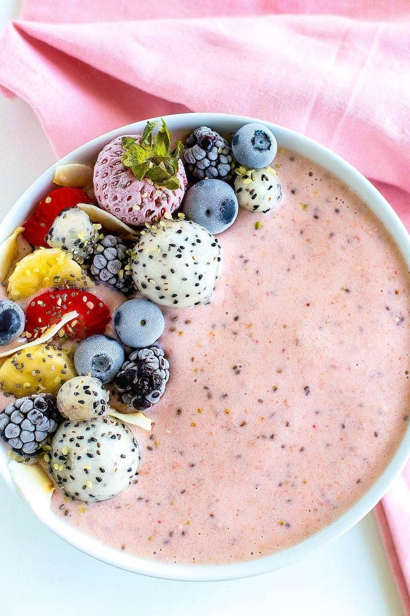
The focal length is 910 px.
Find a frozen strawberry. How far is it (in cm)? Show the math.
Position in the image: (62, 305)
Endpoints: (25, 312), (110, 314)
Span in pixels = sqrt((110 - 25)**2 + (314 - 312)**2) = 85 px
Real span ~ 2.7 cm
Depth = focal length * real span / span in pixels = 910 * 2.7 / 85 = 28.9 cm
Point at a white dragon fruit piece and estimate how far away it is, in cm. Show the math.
Position in the image: (93, 459)
Endpoints: (48, 464), (139, 455)
Span in pixels = sqrt((139 - 48)**2 + (464 - 455)**2) = 91 px
Real span ~ 2.9 cm
Depth = focal length * real span / span in pixels = 910 * 2.9 / 91 = 29.0 cm
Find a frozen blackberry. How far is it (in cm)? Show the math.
Position in the image: (143, 378)
Endpoints: (131, 407), (157, 346)
Span in pixels = sqrt((157 - 131)**2 + (407 - 346)**2) = 66 px
Real span ~ 2.1 cm
Depth = focal length * real span / span in pixels = 910 * 2.1 / 66 = 29.0 cm
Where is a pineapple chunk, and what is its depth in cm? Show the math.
Position in the image: (45, 273)
Endpoints: (8, 280), (80, 267)
Span in pixels = sqrt((80 - 8)**2 + (280 - 267)**2) = 73 px
Real span ~ 2.3 cm
Depth = focal length * real span / span in pixels = 910 * 2.3 / 73 = 28.7 cm
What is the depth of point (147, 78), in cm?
32.5
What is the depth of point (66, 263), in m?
0.287
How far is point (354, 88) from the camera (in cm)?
32.6
